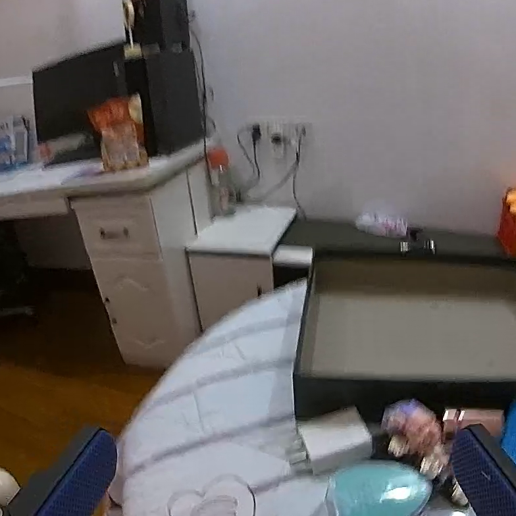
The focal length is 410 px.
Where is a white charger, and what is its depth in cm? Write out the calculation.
Location: (335, 440)
Edge pixels: (303, 450), (369, 429)
Span in pixels = sqrt((369 - 303)**2 + (450 - 429)**2) = 69 px
Physical span ~ 5.3 cm
Distance = focal length * physical span / span in pixels = 410 * 5.3 / 69 = 31.5 cm
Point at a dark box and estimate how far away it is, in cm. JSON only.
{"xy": [438, 330], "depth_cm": 43.1}
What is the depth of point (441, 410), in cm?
30.4
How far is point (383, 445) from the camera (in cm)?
28.6
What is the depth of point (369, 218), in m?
1.470
